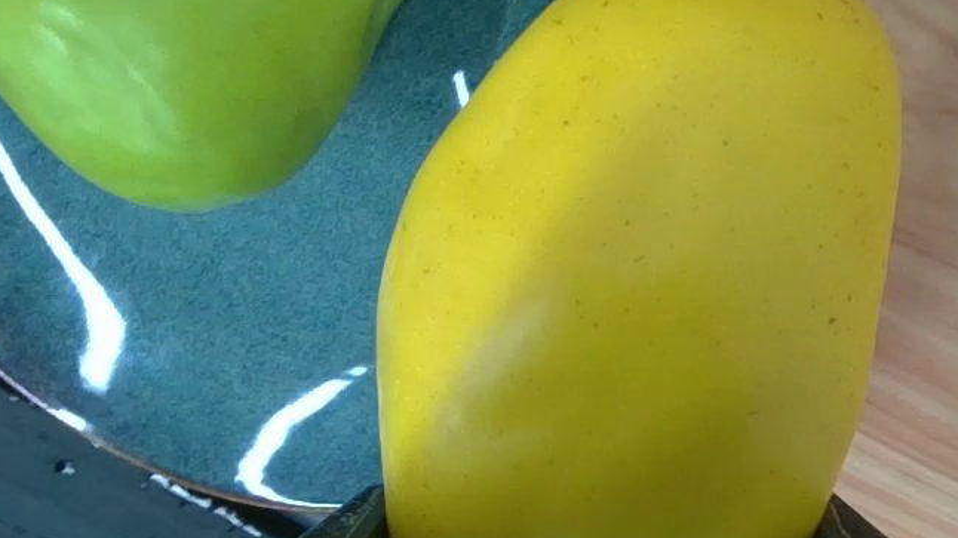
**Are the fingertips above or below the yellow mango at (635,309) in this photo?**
below

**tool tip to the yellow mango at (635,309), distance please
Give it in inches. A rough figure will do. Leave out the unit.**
2

